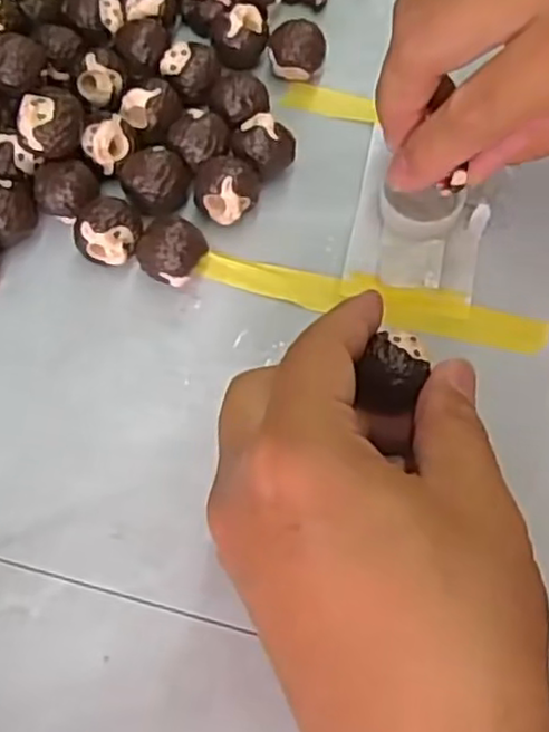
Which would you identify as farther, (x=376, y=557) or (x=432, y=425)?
(x=432, y=425)

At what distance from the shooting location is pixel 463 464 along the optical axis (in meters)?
0.222

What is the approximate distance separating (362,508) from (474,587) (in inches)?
1.20

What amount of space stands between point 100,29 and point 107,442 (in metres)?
0.186

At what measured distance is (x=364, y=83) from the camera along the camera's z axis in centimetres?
34.4

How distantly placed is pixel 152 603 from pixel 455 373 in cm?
12.2

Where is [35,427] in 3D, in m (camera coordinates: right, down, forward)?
(-0.084, 0.021, 0.279)

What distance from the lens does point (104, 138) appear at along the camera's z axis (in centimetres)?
30.4

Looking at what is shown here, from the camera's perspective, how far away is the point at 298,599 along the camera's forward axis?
192 mm

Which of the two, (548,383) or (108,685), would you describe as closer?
(108,685)

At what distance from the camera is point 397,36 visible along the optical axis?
0.249 meters

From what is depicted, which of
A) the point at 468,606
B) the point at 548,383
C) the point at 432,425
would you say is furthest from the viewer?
the point at 548,383

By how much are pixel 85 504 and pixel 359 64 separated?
0.226 meters

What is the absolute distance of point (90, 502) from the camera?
270mm

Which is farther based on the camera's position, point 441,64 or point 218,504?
point 441,64

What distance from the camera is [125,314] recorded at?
0.972ft

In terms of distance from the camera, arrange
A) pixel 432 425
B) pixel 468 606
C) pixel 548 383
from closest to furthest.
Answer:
pixel 468 606 → pixel 432 425 → pixel 548 383

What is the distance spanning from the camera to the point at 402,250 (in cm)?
30.7

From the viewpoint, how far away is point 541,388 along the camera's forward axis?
11.18 inches

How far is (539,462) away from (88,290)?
176mm

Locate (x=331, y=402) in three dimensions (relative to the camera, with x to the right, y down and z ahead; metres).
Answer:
(0.015, 0.009, 0.211)

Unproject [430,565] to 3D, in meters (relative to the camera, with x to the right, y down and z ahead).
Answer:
(0.035, 0.045, 0.183)

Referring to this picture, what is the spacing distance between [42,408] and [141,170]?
0.097 meters
